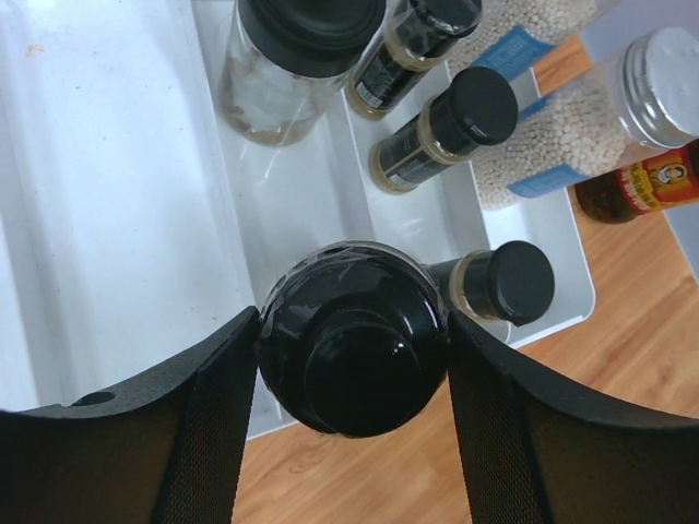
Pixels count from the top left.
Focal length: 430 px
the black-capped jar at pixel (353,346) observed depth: 10.4 cm
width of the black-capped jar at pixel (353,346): 5.5 cm
